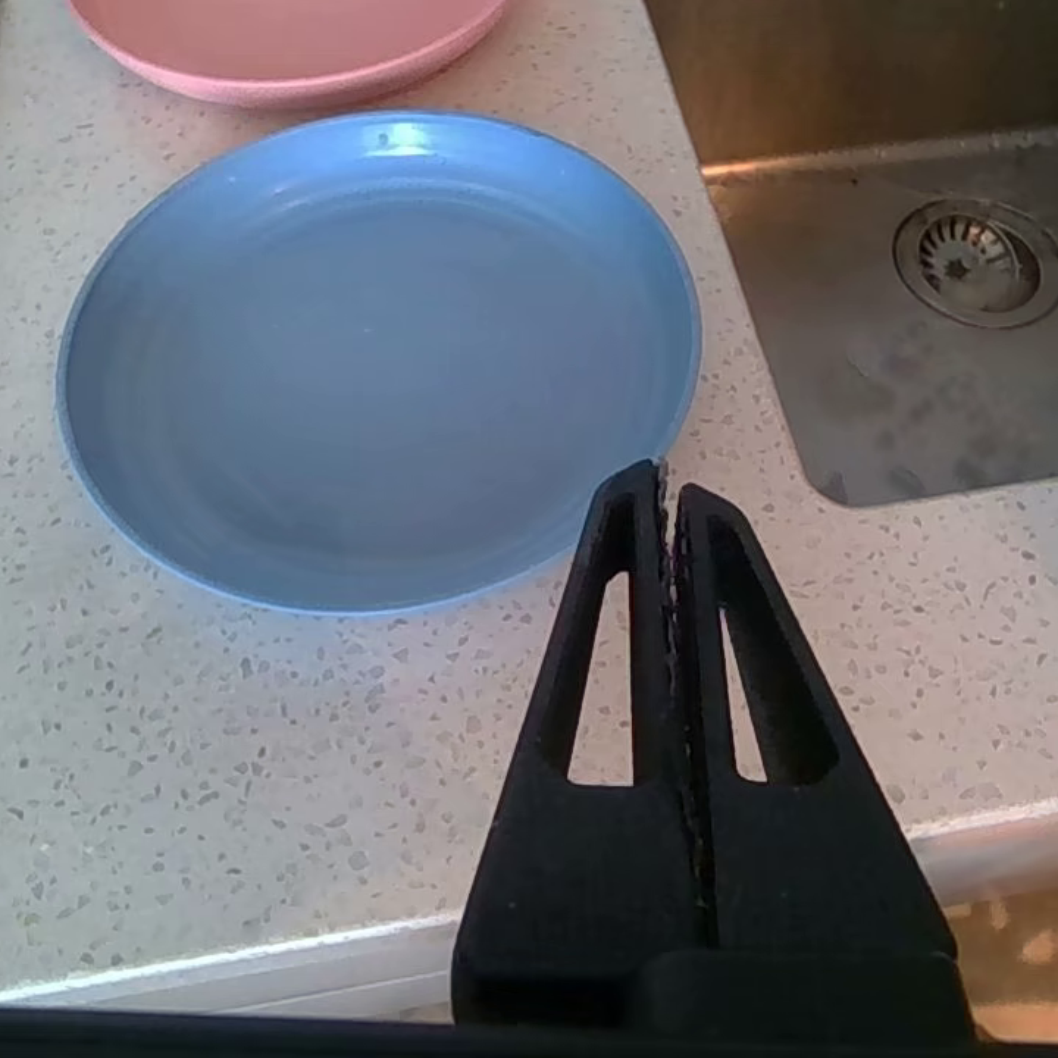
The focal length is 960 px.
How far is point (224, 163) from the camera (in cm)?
33.3
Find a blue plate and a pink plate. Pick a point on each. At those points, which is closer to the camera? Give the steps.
Blue plate: pixel (384, 335), depth ≈ 32.1 cm
Pink plate: pixel (247, 53), depth ≈ 38.9 cm
Comparison: 32.1 < 38.9
Answer: blue plate
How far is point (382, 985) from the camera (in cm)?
28.1
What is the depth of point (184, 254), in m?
0.33
